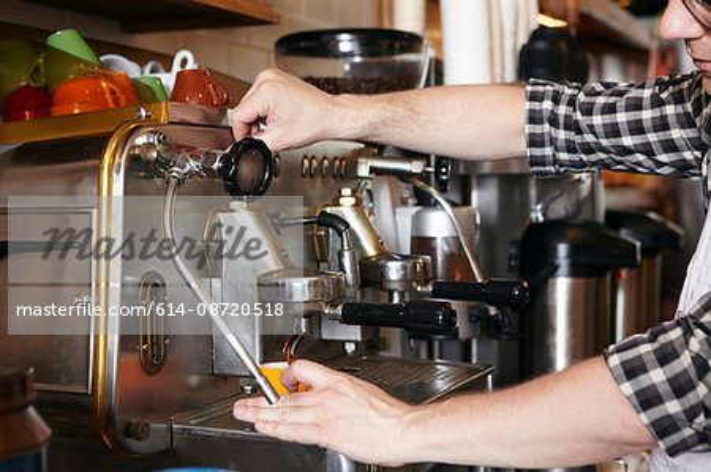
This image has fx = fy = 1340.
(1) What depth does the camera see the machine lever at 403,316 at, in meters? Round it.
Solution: 1.37m.
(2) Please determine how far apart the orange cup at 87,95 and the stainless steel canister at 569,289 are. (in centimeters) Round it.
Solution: 90cm.
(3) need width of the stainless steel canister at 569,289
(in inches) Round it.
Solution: 5in.
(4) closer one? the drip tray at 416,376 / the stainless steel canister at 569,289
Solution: The drip tray.
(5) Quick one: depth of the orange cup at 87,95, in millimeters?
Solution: 1470mm.
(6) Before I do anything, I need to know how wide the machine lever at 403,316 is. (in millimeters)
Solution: 24mm.
